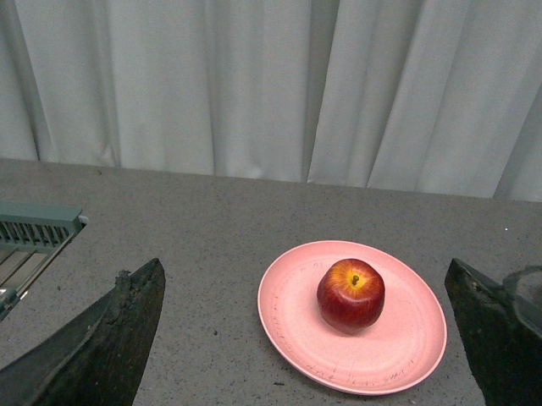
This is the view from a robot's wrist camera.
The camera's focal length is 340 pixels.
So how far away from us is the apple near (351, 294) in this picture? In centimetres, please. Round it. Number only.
37
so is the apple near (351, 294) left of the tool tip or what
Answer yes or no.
no
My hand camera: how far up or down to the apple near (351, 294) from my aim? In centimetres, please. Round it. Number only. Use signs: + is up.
-20
